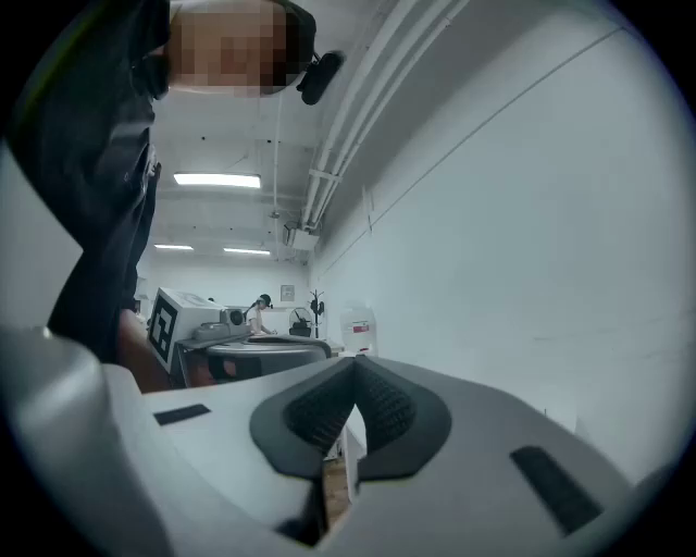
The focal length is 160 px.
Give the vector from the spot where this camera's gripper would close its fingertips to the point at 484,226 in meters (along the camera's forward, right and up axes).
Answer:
(0.522, 0.639, 0.281)

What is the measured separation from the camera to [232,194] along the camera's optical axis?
2547 millimetres

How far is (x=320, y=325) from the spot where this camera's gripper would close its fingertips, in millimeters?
3443

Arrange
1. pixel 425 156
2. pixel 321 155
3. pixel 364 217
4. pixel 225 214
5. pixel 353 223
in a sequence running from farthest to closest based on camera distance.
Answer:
pixel 225 214 > pixel 353 223 > pixel 364 217 > pixel 321 155 > pixel 425 156

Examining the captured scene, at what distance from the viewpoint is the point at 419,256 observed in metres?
1.038

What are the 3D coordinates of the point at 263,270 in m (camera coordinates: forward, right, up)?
(4.788, -2.682, 0.159)

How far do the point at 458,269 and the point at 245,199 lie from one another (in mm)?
3546

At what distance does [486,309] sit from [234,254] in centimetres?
563.3

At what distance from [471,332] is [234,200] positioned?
3901mm

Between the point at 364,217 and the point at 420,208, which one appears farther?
the point at 364,217

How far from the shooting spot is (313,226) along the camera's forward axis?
8.776ft

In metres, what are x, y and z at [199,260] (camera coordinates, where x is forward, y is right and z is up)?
(3.971, -4.570, 0.454)

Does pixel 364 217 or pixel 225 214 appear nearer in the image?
pixel 364 217

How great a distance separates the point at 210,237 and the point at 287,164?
325.7 centimetres

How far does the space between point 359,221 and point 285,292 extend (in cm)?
393.0

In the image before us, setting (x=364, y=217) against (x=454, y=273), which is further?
(x=364, y=217)

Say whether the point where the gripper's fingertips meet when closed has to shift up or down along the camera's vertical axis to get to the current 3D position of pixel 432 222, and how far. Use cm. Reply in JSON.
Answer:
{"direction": "up", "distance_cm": 38.2}

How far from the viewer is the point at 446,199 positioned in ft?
2.712

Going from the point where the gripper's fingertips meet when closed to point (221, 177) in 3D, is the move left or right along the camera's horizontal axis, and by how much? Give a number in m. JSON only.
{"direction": "left", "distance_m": 1.526}

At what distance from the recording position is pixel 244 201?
2751mm

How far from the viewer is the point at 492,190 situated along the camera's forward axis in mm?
572

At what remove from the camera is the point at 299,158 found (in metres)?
2.171

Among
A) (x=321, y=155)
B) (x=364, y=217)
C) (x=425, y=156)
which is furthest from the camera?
(x=364, y=217)

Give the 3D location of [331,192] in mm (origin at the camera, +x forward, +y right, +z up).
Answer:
(1905, -230, 1036)

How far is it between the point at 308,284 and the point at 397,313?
4422 millimetres

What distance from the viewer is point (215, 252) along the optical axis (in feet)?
13.298

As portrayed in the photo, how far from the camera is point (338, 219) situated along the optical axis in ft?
8.542
